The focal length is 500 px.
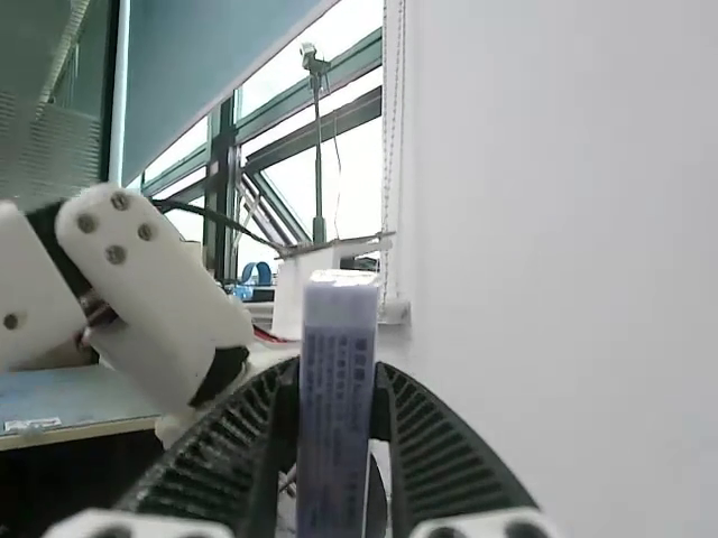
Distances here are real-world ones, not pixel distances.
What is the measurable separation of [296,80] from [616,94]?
1.049 metres

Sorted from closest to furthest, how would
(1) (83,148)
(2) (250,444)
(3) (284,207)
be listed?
1. (2) (250,444)
2. (3) (284,207)
3. (1) (83,148)

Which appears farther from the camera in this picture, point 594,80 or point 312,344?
point 594,80

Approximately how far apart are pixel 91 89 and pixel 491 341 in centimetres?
248.9

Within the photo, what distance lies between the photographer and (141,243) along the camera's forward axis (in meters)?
0.134

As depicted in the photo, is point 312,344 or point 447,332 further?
point 447,332

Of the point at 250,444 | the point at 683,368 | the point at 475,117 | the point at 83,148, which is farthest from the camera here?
the point at 83,148

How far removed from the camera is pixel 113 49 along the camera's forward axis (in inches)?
95.94

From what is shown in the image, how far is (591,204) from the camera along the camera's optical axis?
1.591ft

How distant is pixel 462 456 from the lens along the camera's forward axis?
0.299 feet

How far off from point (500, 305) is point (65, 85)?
8.206 ft

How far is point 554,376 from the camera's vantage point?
0.501 meters

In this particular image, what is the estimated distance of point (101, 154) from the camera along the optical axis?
237.8 centimetres

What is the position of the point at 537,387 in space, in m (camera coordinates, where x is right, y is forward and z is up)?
(0.171, 0.514, -0.119)

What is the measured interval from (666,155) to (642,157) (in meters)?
0.020

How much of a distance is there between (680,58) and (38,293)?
1.643ft

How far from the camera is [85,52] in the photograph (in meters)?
2.369

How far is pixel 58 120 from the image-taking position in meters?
2.299

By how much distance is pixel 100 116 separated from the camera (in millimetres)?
2385

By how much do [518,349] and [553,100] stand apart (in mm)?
262

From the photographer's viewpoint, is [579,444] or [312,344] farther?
[579,444]

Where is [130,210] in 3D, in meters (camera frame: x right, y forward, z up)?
(-0.062, 0.132, 0.016)

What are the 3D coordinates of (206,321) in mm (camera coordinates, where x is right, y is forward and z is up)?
(-47, 147, -15)
